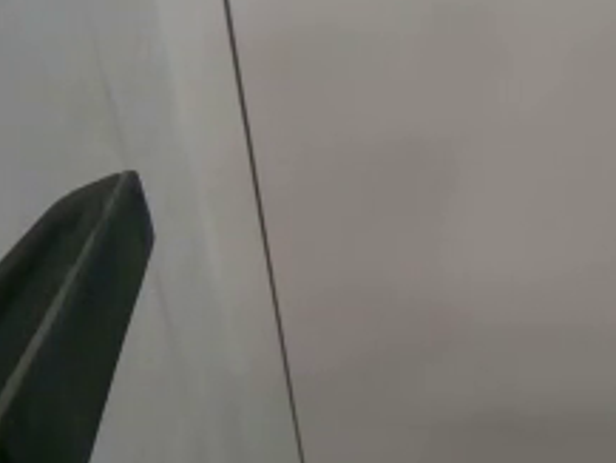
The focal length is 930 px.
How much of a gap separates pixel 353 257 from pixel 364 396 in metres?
0.120

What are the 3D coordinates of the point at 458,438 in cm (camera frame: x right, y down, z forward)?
(10.5, 14.3, 62.7)

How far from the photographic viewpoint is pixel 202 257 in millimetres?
522

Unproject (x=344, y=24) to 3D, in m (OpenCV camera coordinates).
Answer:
(0.019, -0.098, 0.438)

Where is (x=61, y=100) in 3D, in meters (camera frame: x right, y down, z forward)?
(-0.084, -0.045, 0.335)

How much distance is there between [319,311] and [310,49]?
17.3 cm

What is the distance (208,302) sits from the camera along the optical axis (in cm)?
53.1

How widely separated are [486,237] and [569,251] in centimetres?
5.0

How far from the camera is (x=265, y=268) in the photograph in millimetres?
538

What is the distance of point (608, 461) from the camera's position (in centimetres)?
63.7

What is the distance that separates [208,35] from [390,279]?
0.179 meters

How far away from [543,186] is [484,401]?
0.177 m

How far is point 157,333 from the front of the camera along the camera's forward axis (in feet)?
1.488

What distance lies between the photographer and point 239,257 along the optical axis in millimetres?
532

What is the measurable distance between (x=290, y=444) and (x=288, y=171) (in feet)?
0.754

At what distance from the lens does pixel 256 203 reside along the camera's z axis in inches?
20.00

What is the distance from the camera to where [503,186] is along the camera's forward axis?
0.493 m

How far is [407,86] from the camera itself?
0.457 metres
